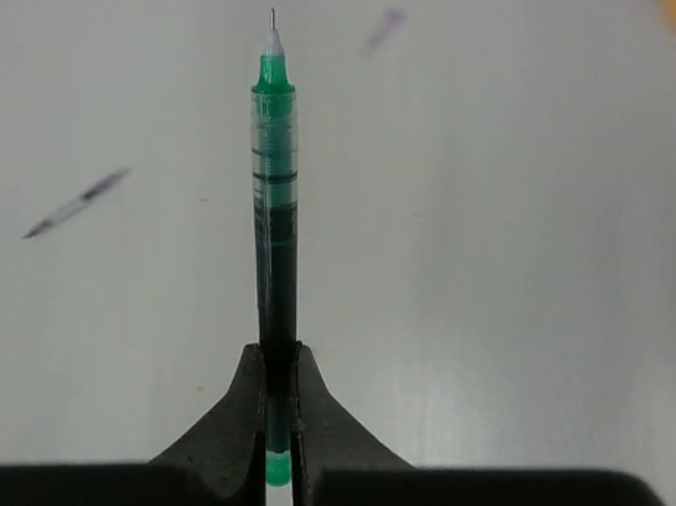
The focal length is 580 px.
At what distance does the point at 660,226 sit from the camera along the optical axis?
10.84 inches

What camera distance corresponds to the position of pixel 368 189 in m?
0.353

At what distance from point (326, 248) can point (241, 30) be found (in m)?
0.187

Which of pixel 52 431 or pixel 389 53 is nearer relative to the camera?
pixel 389 53

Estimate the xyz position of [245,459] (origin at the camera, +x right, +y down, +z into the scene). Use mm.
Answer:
(-13, 29, 77)

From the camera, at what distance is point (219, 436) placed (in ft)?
0.282

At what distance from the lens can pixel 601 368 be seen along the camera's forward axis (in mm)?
277

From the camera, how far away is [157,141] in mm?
454

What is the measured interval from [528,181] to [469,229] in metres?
0.038

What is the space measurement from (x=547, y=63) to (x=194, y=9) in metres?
0.283

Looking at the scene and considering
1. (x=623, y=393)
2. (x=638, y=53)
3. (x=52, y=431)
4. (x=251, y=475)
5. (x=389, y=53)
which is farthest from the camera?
(x=52, y=431)

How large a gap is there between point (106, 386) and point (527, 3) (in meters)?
0.393

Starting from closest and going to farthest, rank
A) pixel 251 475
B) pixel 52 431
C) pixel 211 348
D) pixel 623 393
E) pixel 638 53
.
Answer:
pixel 251 475, pixel 623 393, pixel 638 53, pixel 211 348, pixel 52 431

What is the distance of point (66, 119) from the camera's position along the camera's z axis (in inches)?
20.55

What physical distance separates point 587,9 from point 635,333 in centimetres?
16.5

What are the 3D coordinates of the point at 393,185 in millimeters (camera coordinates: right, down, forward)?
(32, -39, 345)

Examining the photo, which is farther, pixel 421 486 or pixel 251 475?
pixel 251 475

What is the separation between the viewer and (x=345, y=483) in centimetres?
3.4

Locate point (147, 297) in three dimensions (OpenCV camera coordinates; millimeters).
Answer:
(-148, 34, 433)

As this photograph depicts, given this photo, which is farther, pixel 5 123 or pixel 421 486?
pixel 5 123

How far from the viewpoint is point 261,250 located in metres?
0.127

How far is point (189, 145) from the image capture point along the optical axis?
43.5 centimetres

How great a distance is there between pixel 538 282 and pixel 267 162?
0.710 ft
